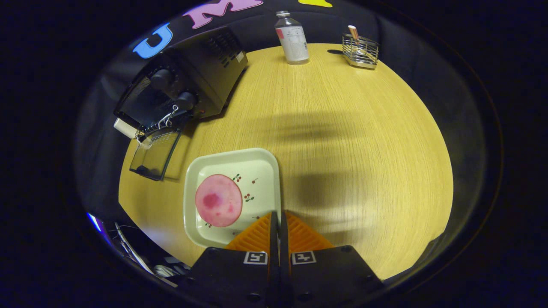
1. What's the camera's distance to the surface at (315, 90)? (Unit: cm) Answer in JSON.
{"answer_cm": 21.5}
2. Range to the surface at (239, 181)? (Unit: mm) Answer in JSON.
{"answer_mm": 182}
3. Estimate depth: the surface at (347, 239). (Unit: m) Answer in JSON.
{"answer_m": 0.124}
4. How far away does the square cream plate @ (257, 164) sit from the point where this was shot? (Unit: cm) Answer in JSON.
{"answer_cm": 18.5}
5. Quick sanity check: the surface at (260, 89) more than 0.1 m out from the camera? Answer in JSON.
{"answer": true}
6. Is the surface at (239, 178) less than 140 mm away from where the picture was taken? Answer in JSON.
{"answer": false}
